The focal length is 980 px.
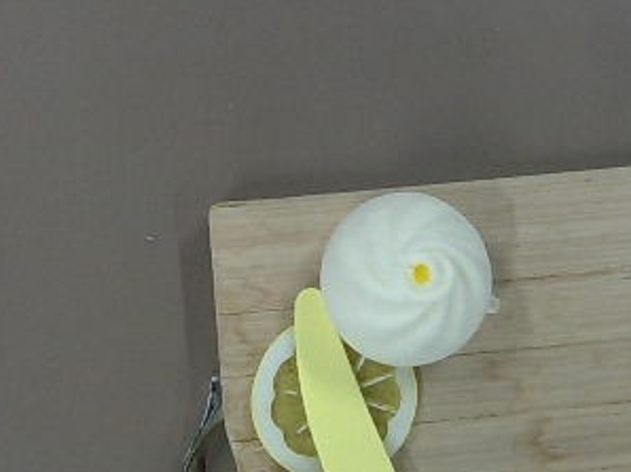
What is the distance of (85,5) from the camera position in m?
0.379

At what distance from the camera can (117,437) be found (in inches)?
14.35

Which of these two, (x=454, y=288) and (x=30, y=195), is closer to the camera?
(x=454, y=288)

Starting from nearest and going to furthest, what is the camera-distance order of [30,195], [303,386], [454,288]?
[454,288], [303,386], [30,195]

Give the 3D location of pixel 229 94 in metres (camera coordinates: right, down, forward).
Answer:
(-0.033, -0.055, 0.378)

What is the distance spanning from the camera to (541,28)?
1.264 feet

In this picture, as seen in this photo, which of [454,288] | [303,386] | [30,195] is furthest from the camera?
[30,195]

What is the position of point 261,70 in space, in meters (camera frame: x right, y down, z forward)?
(-0.021, -0.064, 0.379)

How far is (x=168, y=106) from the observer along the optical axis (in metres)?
0.377

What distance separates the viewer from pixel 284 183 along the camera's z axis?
1.232 feet

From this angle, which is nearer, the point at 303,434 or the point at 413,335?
the point at 413,335

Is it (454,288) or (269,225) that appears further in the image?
(269,225)

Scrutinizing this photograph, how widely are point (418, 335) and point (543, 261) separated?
0.067 m

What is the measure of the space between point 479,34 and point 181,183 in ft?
0.428

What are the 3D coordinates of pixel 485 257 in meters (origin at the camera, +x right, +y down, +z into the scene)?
(0.058, 0.007, 0.337)

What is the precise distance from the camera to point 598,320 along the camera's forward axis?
36.2 cm

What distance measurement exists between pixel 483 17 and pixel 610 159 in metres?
0.075

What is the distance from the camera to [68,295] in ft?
1.209

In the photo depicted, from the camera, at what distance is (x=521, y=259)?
0.362 metres

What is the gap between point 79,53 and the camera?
0.377 meters

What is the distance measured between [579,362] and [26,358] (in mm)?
201

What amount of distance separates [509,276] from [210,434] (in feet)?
0.404

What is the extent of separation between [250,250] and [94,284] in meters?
0.061
